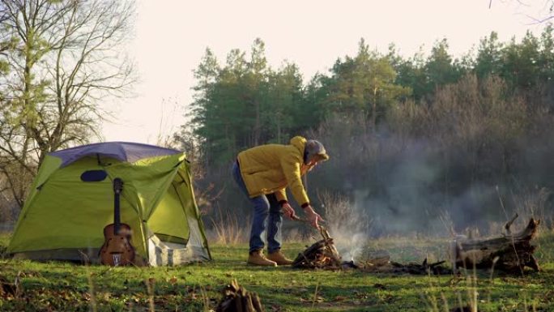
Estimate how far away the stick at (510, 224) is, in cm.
769.9
